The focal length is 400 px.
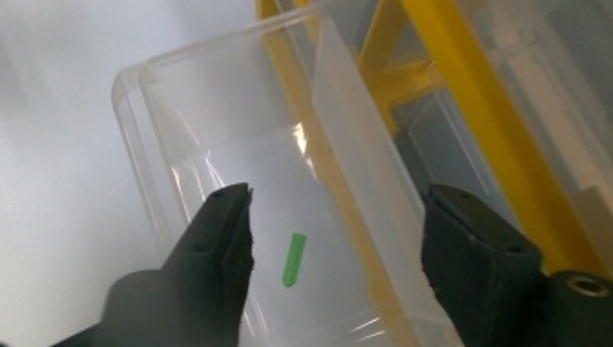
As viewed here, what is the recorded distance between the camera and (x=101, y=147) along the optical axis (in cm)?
32.4

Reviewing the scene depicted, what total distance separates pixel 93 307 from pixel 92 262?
34 mm

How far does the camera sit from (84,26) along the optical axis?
35.7 cm

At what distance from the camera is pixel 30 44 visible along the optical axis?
347 mm

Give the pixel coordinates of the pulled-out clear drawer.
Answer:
(218, 136)

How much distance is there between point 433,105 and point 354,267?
0.456 feet

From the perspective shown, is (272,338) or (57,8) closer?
(272,338)

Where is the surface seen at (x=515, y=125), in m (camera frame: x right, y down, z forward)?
(0.056, -0.013, 0.107)

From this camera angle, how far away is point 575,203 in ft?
0.335

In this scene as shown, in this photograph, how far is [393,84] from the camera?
212mm

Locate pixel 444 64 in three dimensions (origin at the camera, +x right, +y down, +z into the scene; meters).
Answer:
(0.041, -0.033, 0.121)

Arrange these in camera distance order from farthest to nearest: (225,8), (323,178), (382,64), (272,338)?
(225,8) → (323,178) → (272,338) → (382,64)

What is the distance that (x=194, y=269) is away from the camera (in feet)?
0.229

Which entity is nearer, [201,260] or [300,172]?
[201,260]

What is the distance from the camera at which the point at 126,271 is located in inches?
11.61

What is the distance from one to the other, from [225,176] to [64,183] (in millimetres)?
127

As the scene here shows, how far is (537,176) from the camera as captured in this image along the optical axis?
0.103 metres

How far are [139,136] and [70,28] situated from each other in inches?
12.02
